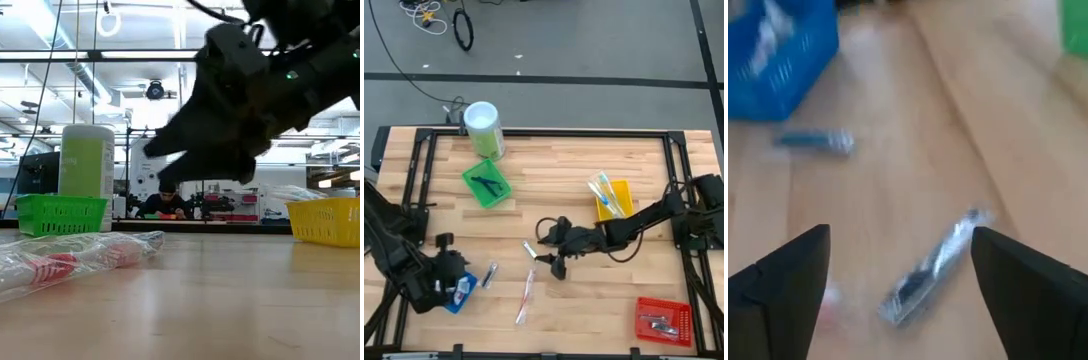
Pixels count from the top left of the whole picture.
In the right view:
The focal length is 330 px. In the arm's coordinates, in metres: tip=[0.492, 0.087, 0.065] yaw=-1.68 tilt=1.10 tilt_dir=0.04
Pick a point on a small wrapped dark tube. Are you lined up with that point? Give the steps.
Small wrapped dark tube: at (932, 269)
Where the gripper would land, going straight down: (938, 310)
Offset right in the picture ≈ -0.001 m
Offset up in the picture ≈ 0.021 m
Picture right, in the arm's axes = (cos(yaw), sin(yaw)) = (cos(-1.68), sin(-1.68)) = (-0.109, -0.994)
Picture up, in the arm's axes = (-sin(yaw), cos(yaw)) = (0.994, -0.109)
Move = offset right × picture right + offset up × picture up = -0.001 × (-0.109, -0.994) + 0.021 × (0.994, -0.109) = (0.021, -0.001) m
New position = tip + move = (0.492, 0.087) + (0.021, -0.001) = (0.513, 0.086) m
Distance to move = √(0.021² + (-0.001)²) = 0.021 m
Lined up (within 0.02 m)? 0.021 ≥ 0.02, so no
